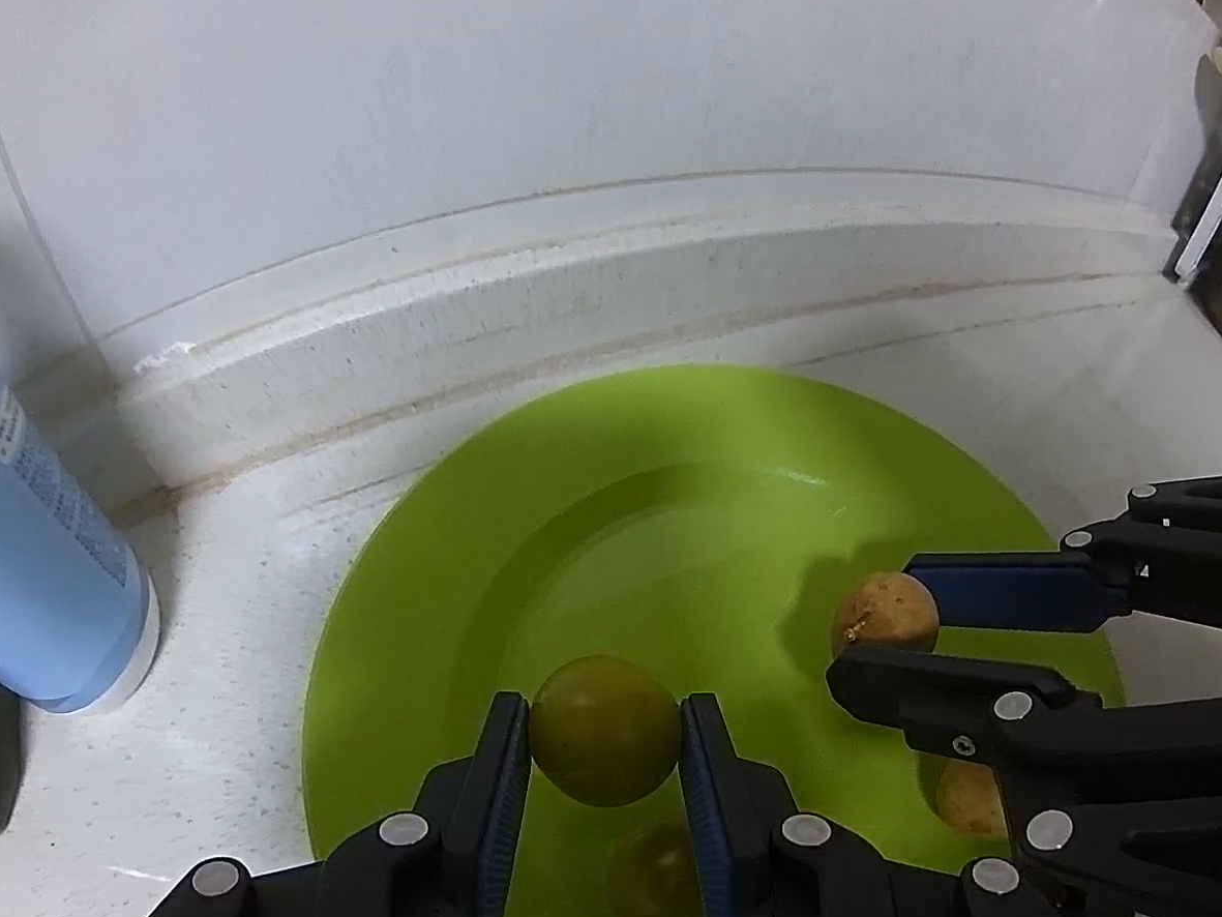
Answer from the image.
Q: If the robot picked up the green fruit @ (x=601, y=722) and set it down at the green plate @ (x=688, y=522), would the object move farther from the camera or closer to the camera?
A: Farther.
Q: Considering only width, is the green fruit @ (x=601, y=722) narrow enough to pass between fingers opened to 0.044 metres?
A: Yes.
Q: Up or down in the image: which way must the green plate @ (x=688, y=522) move to reach the green fruit @ (x=601, y=722)?
A: Down.
